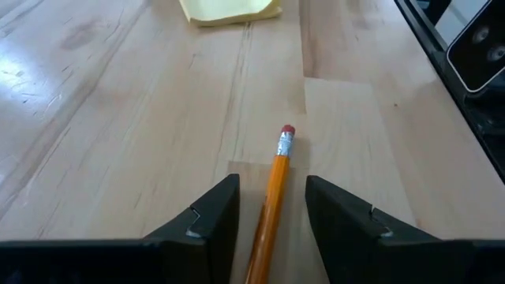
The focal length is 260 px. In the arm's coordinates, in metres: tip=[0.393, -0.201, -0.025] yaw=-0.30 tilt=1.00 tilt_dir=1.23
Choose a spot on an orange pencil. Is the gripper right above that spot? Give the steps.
Orange pencil: at (278, 162)
Spot straight below the gripper: (277, 188)
Offset right in the image ~ 0.001 m
Offset up in the image ~ 0.012 m
Image right, in the arm's axes = (cos(yaw), sin(yaw)) = (cos(-0.30), sin(-0.30)) = (0.955, -0.296)
Image up, in the arm's axes = (-sin(yaw), cos(yaw)) = (0.296, 0.955)
Move = offset right * image right + offset up * image up = 0.001 * (0.955, -0.296) + 0.012 * (0.296, 0.955) = (0.005, 0.011) m
Goal = tip + move = (0.393, -0.201) + (0.005, 0.011) = (0.398, -0.190) m
Length of the move = sqrt(0.005**2 + 0.011**2) = 0.012 m
Lined up (within 0.02 m)? 0.012 < 0.02, so yes
